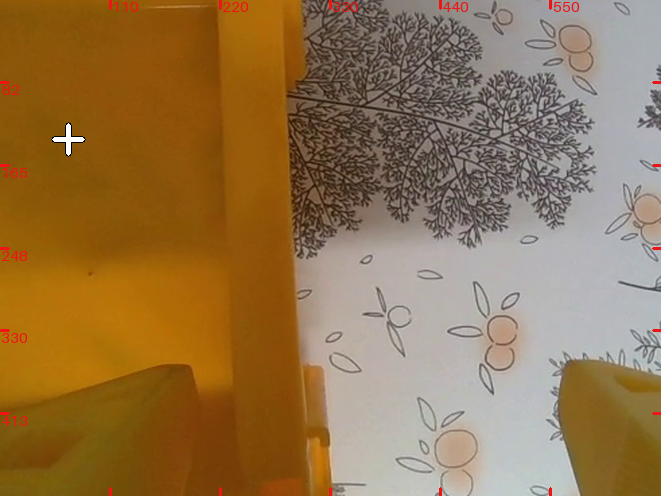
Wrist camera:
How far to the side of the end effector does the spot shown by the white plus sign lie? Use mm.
left: 89 millimeters
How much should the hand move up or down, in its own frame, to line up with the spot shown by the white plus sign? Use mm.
up: 20 millimeters
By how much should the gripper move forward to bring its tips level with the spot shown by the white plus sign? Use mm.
73 millimeters
